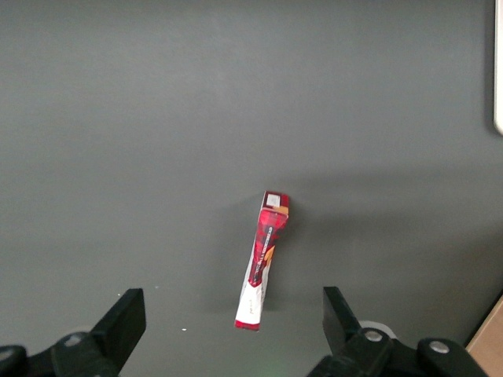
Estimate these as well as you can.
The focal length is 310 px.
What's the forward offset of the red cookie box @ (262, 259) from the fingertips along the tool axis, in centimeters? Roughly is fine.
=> 27
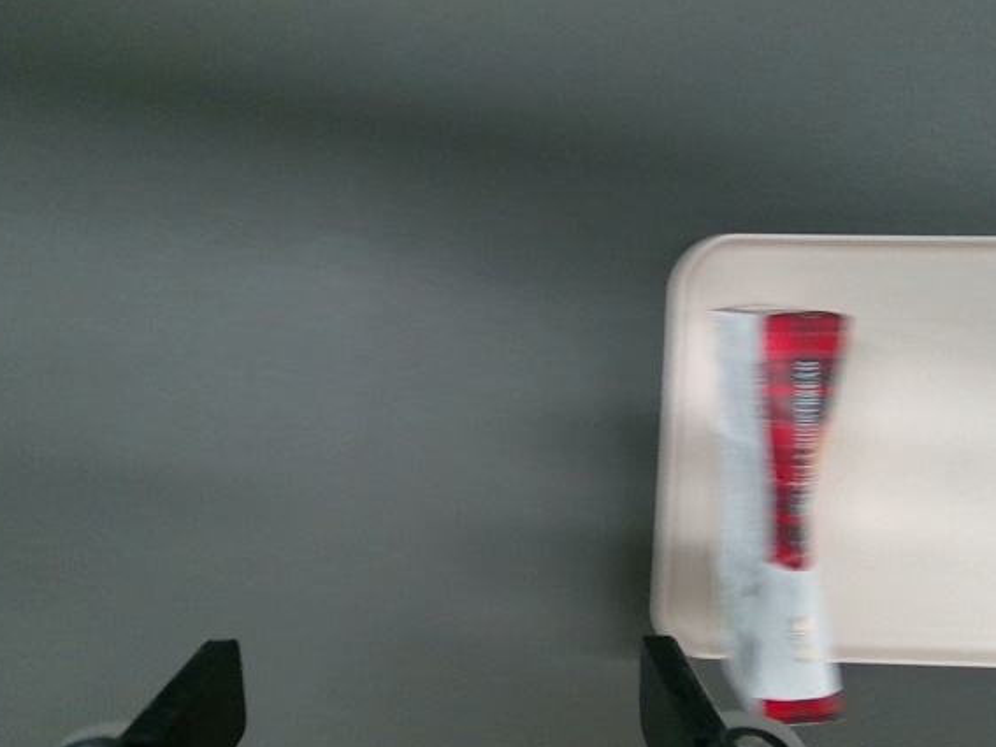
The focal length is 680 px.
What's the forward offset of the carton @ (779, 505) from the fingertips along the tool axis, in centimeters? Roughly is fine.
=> 16
